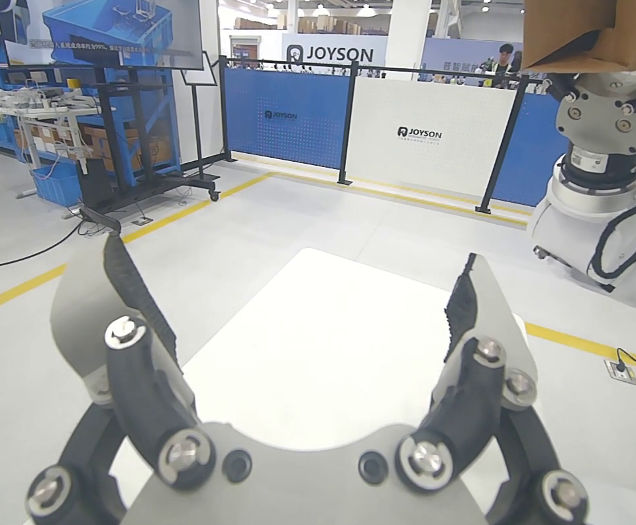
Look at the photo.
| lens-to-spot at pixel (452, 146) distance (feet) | 9.4 |
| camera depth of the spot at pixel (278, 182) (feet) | 10.9 |
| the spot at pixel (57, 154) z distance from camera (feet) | 7.6 |
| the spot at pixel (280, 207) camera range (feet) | 8.9 |
